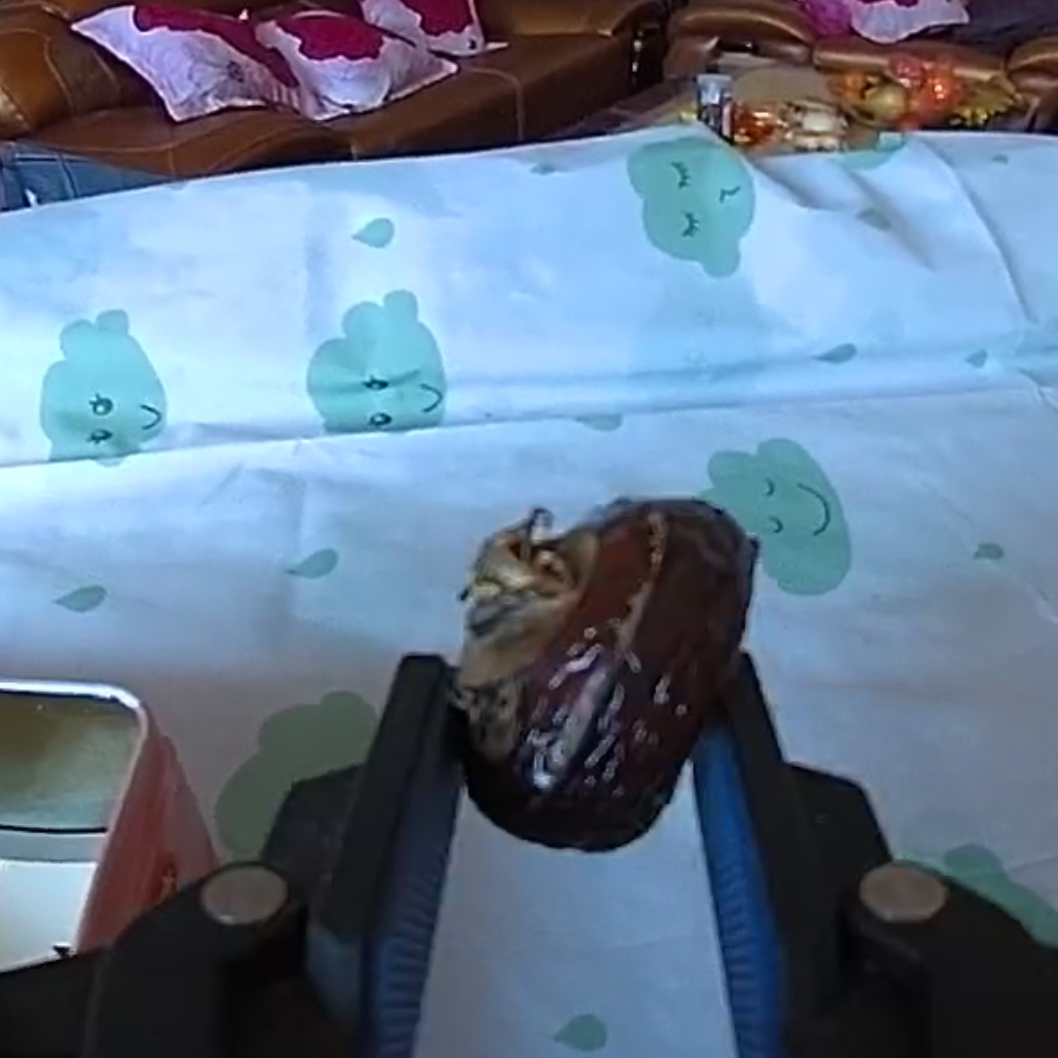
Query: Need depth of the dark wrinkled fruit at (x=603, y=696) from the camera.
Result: Approximately 4.0 inches
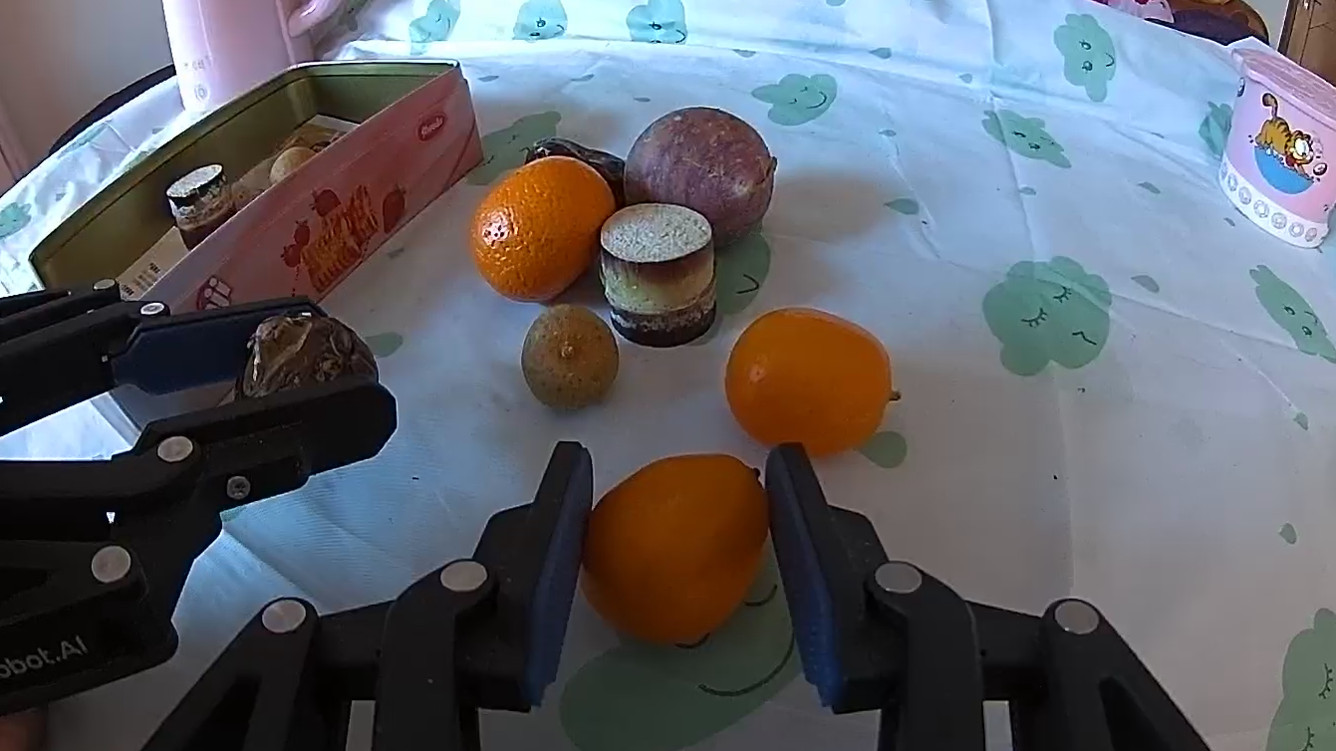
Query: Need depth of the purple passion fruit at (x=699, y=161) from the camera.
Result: Approximately 7.2 inches
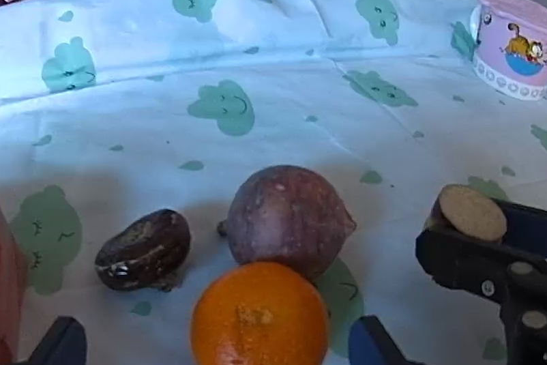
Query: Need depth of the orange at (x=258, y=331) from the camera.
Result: Approximately 4.4 inches
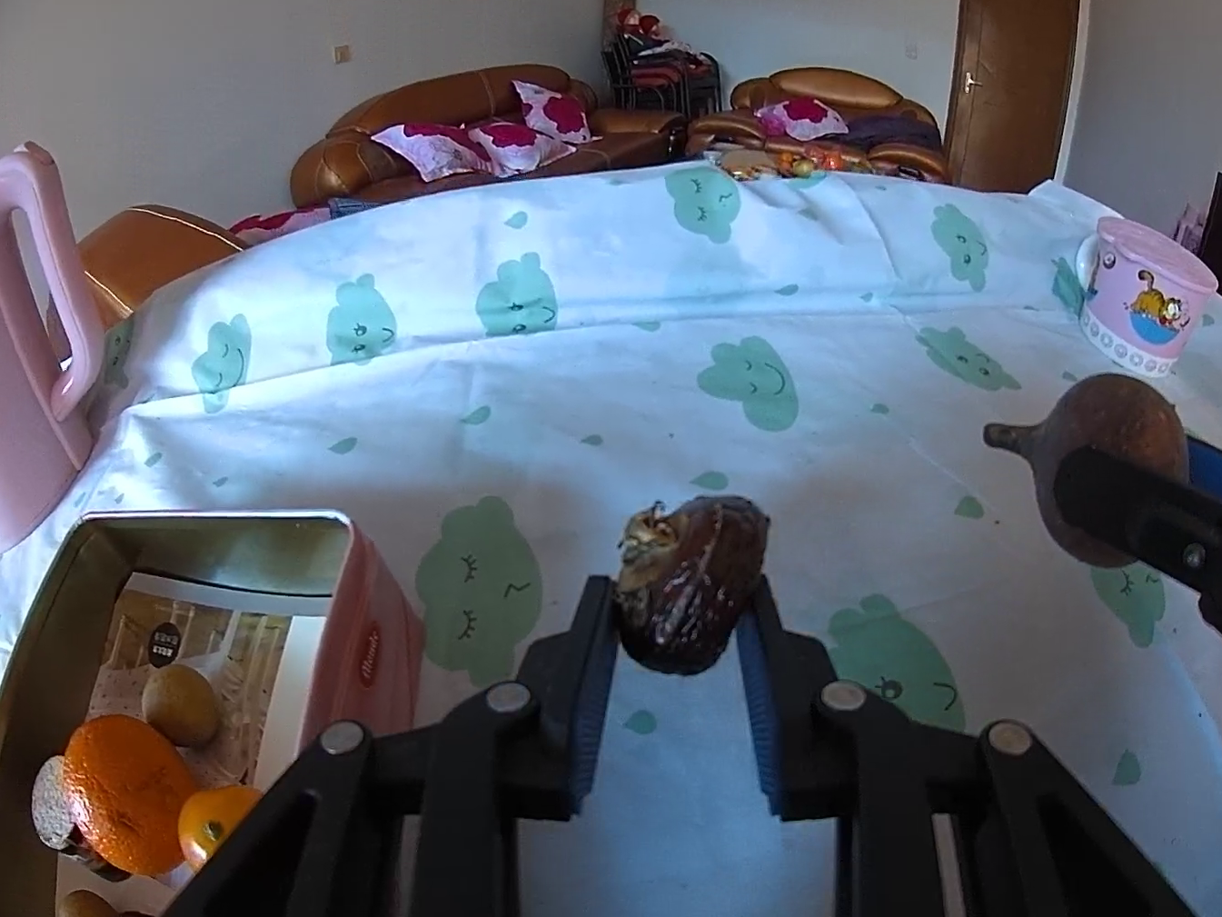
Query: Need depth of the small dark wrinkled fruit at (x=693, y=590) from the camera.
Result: Approximately 4.0 inches
